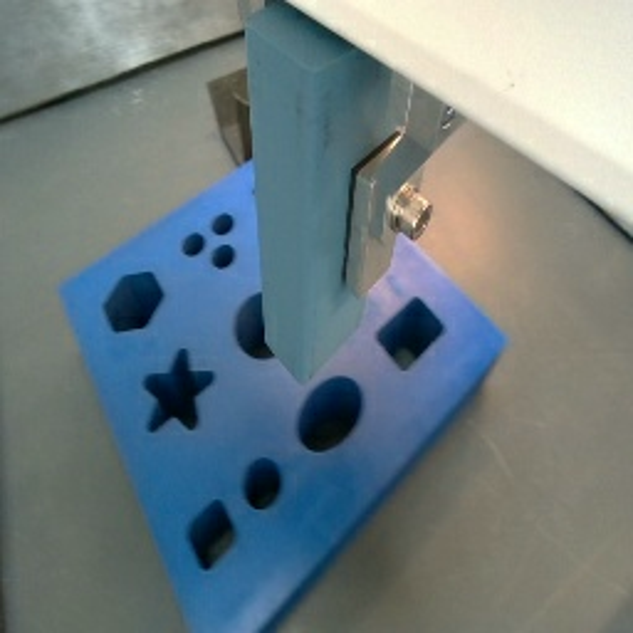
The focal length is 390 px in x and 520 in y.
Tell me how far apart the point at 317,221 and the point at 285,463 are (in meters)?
0.138

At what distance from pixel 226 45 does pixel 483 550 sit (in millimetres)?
540

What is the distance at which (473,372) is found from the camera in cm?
24.8

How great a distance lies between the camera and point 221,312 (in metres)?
0.271

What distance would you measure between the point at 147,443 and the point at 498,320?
0.280 m

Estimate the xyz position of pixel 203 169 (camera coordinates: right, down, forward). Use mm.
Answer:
(-114, -122, 418)

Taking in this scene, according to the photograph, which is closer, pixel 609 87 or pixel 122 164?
pixel 609 87

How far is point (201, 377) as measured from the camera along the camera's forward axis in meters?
0.254

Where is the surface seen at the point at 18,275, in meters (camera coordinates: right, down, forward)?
(-0.270, -0.030, 0.356)

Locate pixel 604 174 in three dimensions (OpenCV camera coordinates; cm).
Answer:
(4.7, -1.7, 6.0)

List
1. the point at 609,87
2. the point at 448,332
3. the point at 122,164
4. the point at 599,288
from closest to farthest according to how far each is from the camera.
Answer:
the point at 609,87 → the point at 448,332 → the point at 599,288 → the point at 122,164

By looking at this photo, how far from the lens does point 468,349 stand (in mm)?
256

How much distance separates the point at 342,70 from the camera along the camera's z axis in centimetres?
9.1

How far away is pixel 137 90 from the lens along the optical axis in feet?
1.604

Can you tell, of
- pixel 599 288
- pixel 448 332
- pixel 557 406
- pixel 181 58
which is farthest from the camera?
pixel 181 58

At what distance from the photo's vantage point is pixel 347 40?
89 mm

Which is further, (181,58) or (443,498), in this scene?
(181,58)

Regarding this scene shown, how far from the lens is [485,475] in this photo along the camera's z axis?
10.57 inches

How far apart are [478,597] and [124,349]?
255mm

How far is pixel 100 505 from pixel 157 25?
453mm

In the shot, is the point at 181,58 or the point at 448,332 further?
the point at 181,58

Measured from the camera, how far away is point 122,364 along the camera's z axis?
0.832ft

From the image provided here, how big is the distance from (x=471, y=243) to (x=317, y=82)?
1.033ft
